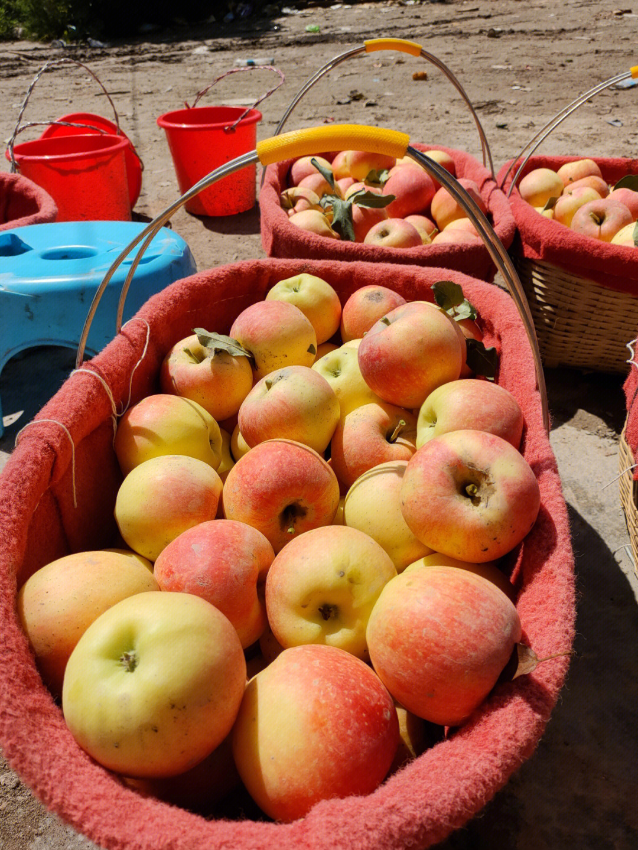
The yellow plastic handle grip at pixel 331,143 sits 0.57 m from the camera.
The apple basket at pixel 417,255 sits 0.88 m from the camera.
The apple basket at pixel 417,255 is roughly 0.28 m across.
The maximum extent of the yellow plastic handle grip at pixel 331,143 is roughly 0.10 m.
